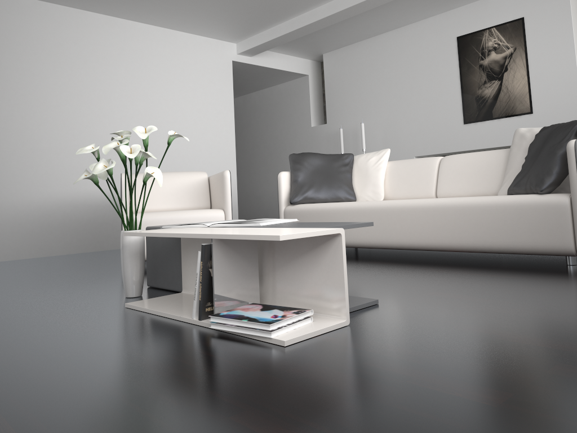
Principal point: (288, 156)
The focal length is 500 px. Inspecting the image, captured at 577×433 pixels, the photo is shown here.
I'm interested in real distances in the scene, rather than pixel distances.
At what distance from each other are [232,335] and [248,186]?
6.84 meters

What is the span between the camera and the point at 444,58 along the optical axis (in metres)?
5.74

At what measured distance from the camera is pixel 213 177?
3.99 m

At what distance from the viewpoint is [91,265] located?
3742 millimetres

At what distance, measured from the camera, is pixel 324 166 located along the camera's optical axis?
4164 mm

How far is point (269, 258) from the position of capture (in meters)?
1.89

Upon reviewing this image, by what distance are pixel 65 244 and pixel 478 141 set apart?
173 inches

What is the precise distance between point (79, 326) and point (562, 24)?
494 cm

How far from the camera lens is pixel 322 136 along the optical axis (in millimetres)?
7157

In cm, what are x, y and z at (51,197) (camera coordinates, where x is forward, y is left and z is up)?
(479, 229, -39)

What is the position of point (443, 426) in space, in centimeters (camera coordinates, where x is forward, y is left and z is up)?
(88, -28, -48)

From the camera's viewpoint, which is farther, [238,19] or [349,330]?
[238,19]

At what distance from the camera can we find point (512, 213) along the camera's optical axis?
276 cm

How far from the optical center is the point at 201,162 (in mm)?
5970

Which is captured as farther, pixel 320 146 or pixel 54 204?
pixel 320 146

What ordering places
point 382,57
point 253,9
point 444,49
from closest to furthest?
1. point 253,9
2. point 444,49
3. point 382,57

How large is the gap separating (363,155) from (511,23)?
2.37 meters

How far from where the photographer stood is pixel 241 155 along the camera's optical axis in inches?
337

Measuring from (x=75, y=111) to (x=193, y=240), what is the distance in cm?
338

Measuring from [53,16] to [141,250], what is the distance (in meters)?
3.61

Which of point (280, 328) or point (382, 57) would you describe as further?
point (382, 57)

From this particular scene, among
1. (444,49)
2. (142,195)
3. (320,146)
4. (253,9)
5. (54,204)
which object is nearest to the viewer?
(142,195)

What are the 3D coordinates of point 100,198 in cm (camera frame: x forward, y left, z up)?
(510, 194, -43)
